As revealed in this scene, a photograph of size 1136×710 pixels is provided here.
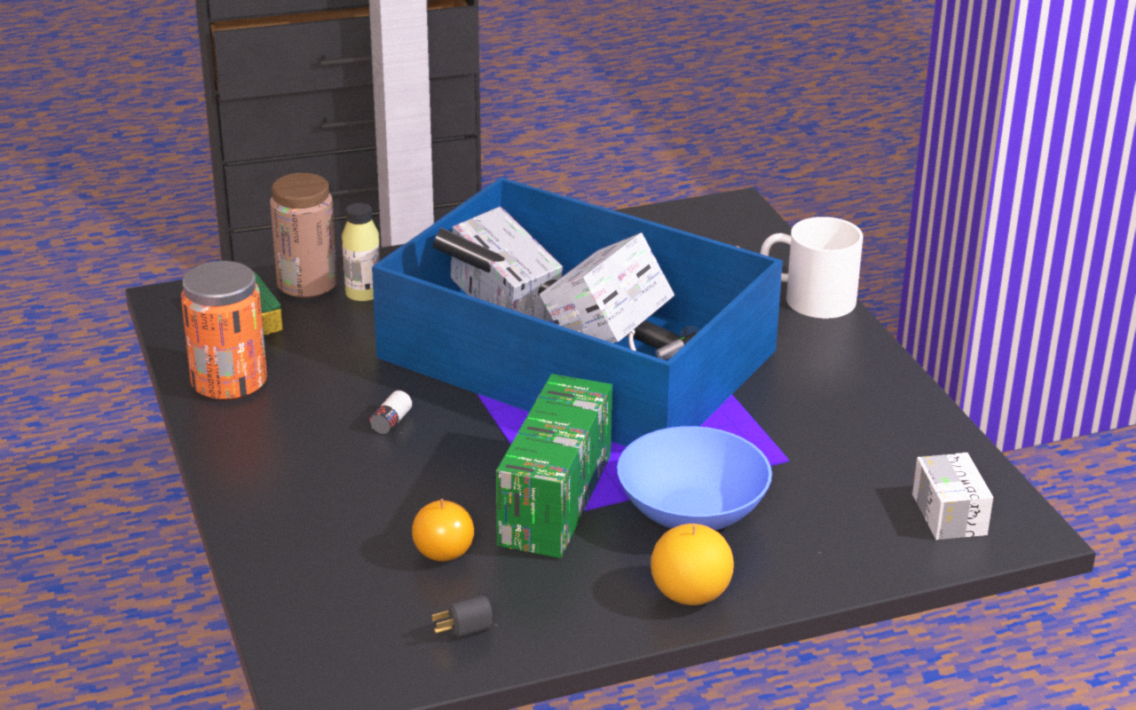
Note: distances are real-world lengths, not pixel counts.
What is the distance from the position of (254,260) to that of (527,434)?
6.593 ft

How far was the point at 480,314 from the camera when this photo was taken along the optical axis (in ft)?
6.94

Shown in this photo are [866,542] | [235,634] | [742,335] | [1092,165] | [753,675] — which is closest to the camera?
[235,634]

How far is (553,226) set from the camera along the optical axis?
234.1 cm

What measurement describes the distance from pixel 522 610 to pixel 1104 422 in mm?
1920

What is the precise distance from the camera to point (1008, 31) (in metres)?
2.99

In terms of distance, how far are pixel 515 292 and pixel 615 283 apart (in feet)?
0.43

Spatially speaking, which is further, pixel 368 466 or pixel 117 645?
pixel 117 645

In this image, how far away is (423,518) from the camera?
1898 millimetres

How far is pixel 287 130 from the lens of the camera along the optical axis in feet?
12.21

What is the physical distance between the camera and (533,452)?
1917 millimetres

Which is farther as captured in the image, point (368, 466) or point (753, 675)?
point (753, 675)

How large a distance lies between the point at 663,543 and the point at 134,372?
201.8 centimetres

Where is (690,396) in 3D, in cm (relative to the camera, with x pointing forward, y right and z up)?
(207.3, 13.0, -4.4)

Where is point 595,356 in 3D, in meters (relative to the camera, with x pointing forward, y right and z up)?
(2.052, 0.029, -0.001)

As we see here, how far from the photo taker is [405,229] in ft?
12.20

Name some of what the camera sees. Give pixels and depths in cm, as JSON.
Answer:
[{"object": "plug", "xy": [465, 617], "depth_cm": 180.8}, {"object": "box", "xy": [510, 274], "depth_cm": 216.6}]

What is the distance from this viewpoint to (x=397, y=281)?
7.086 ft
